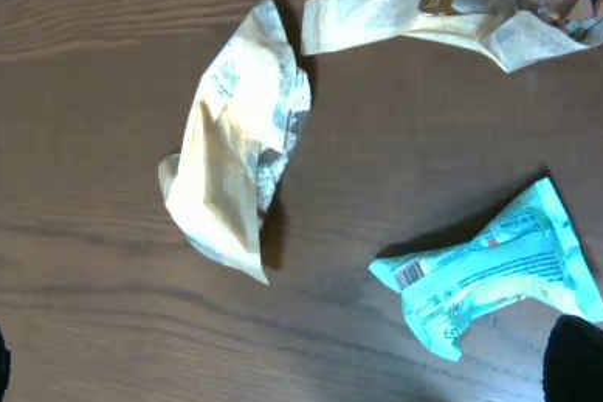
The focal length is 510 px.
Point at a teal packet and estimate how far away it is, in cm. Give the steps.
Position in the image: (521, 263)
Edges: (411, 329), (580, 247)
Size in the image = √((580 - 411)² + (329 - 247)²) = 188 px
Real size ≈ 11.2 cm
Depth = focal length · real size / size in the image = 510 · 11.2 / 188 = 30.4 cm
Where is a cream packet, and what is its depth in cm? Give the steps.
Position in the image: (248, 115)
Edges: (188, 122), (294, 147)
Size in the image = √((294 - 188)² + (147 - 122)²) = 109 px
Real size ≈ 8.7 cm
Depth = focal length · real size / size in the image = 510 · 8.7 / 109 = 40.7 cm
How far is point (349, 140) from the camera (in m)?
0.387
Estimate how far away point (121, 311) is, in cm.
48.5
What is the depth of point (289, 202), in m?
0.408
